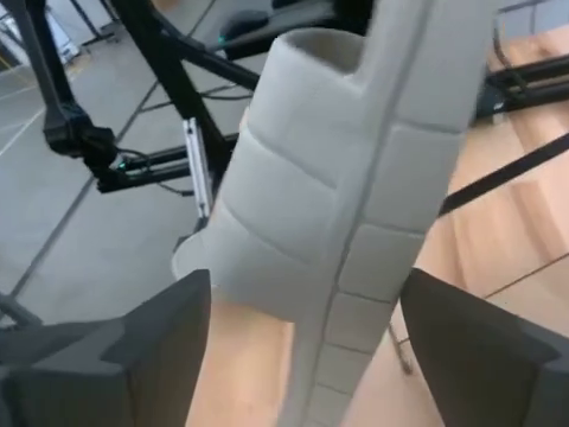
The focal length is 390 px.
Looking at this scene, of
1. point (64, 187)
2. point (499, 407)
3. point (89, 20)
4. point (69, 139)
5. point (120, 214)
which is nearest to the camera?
point (499, 407)

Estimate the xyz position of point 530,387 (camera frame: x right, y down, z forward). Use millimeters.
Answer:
(39, 28, 62)

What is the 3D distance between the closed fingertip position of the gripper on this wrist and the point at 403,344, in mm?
291

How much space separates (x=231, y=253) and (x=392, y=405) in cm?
29.2

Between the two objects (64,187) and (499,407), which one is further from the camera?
(64,187)

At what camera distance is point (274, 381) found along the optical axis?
381 millimetres

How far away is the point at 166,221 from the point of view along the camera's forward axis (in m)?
2.087

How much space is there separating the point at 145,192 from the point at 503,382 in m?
2.477

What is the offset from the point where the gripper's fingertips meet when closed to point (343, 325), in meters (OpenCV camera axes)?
(0.009, 0.012, -0.004)

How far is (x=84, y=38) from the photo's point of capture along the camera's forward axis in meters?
5.030

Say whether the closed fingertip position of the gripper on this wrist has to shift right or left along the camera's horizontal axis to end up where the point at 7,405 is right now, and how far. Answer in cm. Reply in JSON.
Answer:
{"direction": "left", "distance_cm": 3.3}

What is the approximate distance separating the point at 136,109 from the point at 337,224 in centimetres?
359.1

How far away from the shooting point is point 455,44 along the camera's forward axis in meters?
0.074

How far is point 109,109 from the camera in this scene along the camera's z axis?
138.44 inches

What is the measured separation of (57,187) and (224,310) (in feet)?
9.595

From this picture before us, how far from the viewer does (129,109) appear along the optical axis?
10.992ft

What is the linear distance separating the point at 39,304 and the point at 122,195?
0.797 metres

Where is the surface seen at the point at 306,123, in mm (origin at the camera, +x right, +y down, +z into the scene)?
(5, -21, 89)

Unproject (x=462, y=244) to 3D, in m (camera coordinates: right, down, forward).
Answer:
(0.189, 0.033, 0.410)

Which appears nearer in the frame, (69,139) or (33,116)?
(69,139)

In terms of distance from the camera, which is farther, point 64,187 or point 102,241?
point 64,187

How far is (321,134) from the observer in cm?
8.8

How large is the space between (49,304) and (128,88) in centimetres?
245.2

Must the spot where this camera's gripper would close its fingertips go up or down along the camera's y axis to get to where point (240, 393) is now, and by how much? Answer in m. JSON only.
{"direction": "down", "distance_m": 0.162}

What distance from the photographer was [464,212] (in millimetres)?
436

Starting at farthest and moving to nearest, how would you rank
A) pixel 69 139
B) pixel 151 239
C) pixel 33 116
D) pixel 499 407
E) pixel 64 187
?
pixel 33 116 → pixel 64 187 → pixel 151 239 → pixel 69 139 → pixel 499 407

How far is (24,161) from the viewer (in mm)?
3410
